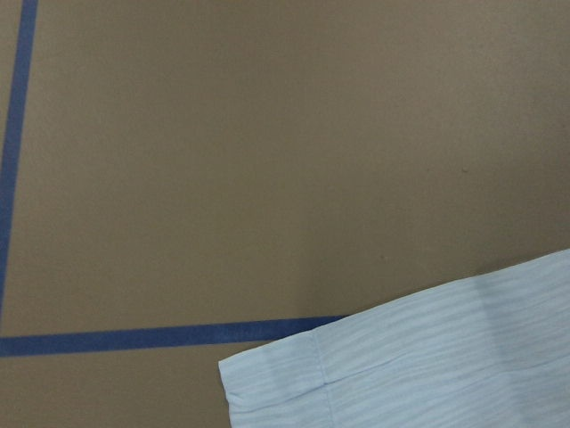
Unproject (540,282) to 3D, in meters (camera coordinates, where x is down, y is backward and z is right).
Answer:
(0.034, -0.216, 0.133)

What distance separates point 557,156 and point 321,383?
0.601ft

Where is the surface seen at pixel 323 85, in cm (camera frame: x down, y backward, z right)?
(-7.8, -24.8, 2.3)

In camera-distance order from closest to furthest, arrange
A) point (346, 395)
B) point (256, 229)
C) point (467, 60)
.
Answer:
point (346, 395) < point (256, 229) < point (467, 60)

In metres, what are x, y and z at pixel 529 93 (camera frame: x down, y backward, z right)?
(-0.074, -0.247, 0.146)

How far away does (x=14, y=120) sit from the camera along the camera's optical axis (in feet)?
0.791

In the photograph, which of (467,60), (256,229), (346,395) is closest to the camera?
(346,395)

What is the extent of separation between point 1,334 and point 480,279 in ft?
0.814

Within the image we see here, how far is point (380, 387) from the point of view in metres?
0.202

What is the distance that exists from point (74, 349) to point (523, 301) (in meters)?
0.229

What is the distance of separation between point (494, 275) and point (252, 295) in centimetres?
12.7

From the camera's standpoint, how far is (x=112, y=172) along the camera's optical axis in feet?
0.764

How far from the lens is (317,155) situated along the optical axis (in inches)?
9.28

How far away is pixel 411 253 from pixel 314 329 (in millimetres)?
65

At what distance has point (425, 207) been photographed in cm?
22.7

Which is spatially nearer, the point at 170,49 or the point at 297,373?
the point at 297,373

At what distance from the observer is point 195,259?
8.66 inches

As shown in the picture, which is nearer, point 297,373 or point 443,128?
point 297,373

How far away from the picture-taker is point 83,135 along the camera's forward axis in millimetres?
239

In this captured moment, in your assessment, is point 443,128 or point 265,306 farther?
point 443,128

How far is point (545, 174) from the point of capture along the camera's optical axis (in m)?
0.233

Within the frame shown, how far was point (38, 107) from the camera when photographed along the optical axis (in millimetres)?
244

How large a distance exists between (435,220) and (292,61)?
126 millimetres
